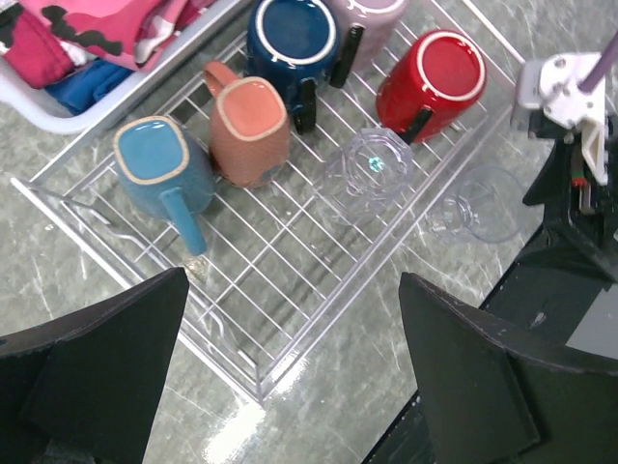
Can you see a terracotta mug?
Yes.
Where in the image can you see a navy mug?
column 290, row 39
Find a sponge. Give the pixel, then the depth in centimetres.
Not in this picture.
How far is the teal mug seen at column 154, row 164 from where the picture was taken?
27.9 centimeters.
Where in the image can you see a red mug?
column 435, row 77
